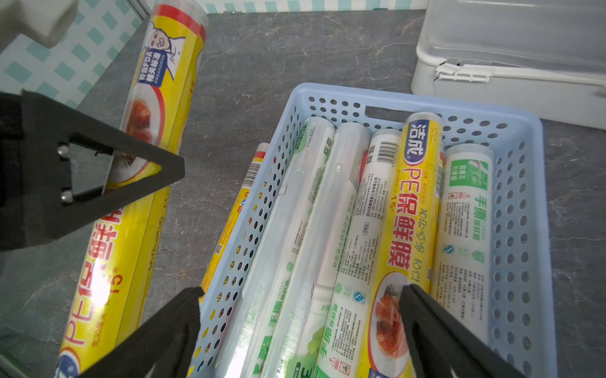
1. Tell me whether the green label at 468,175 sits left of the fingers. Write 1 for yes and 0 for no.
0
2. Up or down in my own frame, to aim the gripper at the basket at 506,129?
up
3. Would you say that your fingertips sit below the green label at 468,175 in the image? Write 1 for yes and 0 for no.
1
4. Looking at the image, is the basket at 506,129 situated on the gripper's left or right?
right
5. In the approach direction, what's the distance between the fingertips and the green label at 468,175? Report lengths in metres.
around 0.146 metres
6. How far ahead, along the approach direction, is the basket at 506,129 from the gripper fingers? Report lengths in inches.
around 6.3 inches
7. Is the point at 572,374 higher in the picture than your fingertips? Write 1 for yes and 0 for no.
0
